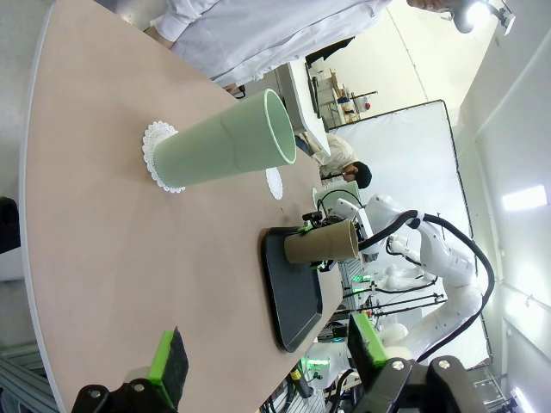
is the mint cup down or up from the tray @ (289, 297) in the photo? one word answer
up

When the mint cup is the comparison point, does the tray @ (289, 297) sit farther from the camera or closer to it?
farther

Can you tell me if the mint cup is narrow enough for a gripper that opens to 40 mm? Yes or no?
No

